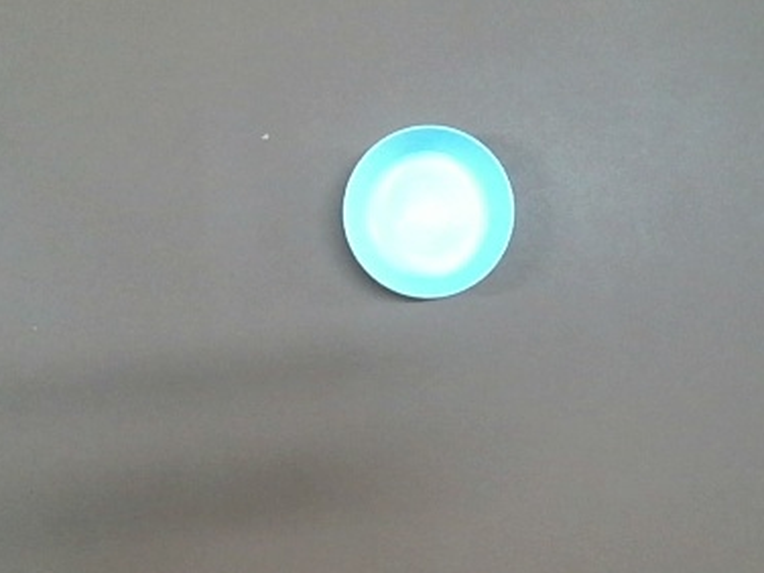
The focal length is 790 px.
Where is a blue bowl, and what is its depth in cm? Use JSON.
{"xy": [429, 194], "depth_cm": 58.7}
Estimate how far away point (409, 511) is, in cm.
62.1
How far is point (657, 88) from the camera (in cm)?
57.9
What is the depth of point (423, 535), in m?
0.623
